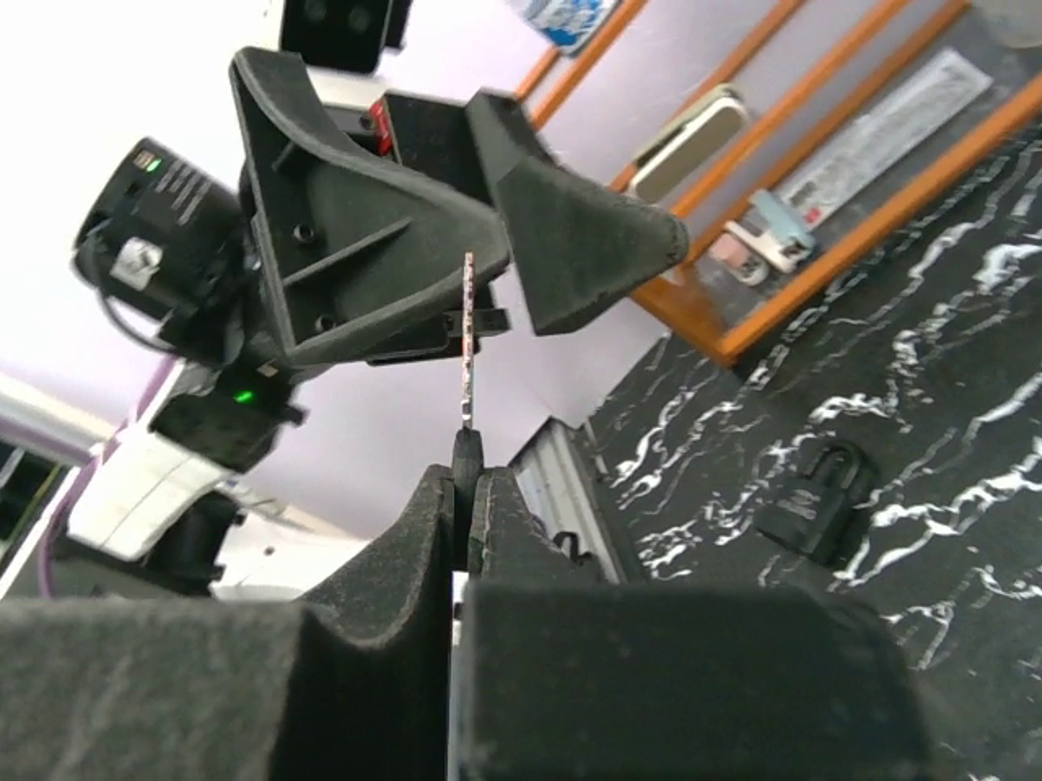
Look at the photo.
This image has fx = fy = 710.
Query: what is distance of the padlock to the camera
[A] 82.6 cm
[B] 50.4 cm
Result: B
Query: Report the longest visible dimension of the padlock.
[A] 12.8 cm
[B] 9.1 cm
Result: B
